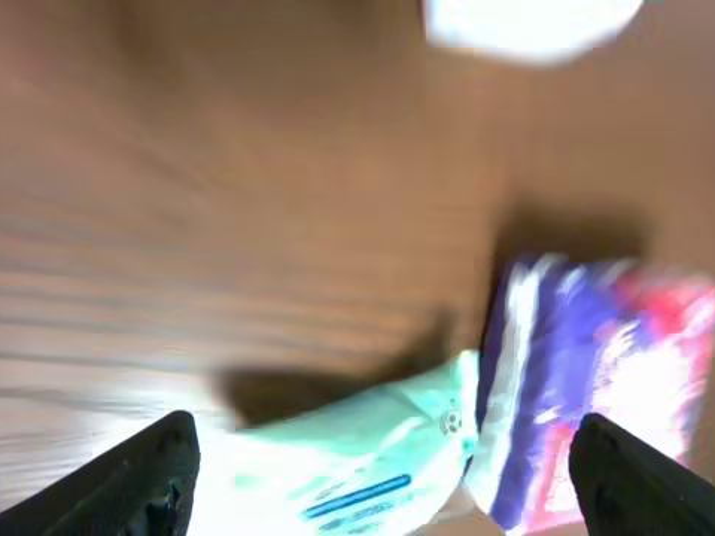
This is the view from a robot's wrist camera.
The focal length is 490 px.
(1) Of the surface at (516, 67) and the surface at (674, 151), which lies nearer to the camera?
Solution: the surface at (516, 67)
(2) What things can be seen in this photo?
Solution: Two packets, a white object, a wooden surface and black gripper fingers.
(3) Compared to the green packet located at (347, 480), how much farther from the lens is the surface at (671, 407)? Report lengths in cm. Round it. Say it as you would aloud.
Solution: four centimetres
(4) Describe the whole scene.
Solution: A mint-green packet and a purple and pink packet lie near the bottom right of a brown wooden surface, with black gripper tips in the lower corners. Part of a white object shows at the top edge. The picture is blurry, and bright light reflects off the wood at the lower left.
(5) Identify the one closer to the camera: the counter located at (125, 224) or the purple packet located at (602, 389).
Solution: the counter
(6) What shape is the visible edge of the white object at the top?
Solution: Its lower edge is curved and rounded.
